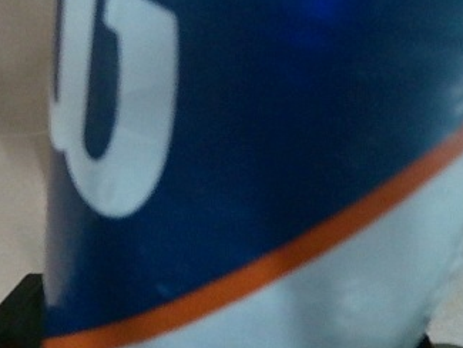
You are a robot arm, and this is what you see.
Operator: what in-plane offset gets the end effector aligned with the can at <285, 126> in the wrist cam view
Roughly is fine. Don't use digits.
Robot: nineteen millimetres to the right / sixty-one millimetres up
